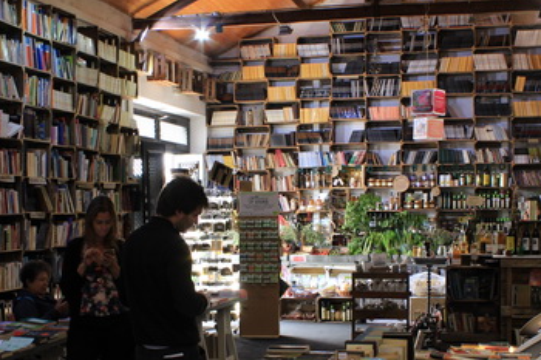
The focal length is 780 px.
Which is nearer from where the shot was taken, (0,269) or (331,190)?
(0,269)

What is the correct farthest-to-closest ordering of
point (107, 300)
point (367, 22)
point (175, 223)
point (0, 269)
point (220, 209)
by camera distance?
point (367, 22), point (220, 209), point (0, 269), point (107, 300), point (175, 223)

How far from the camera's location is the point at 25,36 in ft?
27.3

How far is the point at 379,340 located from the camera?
3814 mm

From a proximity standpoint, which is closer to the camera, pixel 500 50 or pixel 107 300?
pixel 107 300

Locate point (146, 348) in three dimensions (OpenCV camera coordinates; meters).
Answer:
(-0.59, 0.80, 3.70)

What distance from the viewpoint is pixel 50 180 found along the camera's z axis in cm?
854

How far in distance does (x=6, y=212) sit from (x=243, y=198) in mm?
2742

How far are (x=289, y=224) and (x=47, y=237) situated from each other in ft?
17.3

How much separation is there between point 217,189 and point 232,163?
7.90 ft

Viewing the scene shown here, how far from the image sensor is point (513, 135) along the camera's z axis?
1293 centimetres

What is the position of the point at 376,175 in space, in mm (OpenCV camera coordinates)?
(1796, -75, 13396)

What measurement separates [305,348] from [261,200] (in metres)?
5.07

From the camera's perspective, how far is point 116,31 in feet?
34.5

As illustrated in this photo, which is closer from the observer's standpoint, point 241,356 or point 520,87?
point 241,356

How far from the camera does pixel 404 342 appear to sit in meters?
3.78

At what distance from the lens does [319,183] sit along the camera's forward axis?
1357 cm

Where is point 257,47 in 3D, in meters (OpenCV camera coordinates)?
(-0.24, -2.36, 14.05)

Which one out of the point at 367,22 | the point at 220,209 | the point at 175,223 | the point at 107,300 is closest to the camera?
the point at 175,223

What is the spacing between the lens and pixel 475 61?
511 inches

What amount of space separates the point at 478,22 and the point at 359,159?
9.76 ft

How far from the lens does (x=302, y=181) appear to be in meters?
13.7

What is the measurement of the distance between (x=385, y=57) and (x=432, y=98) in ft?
9.63
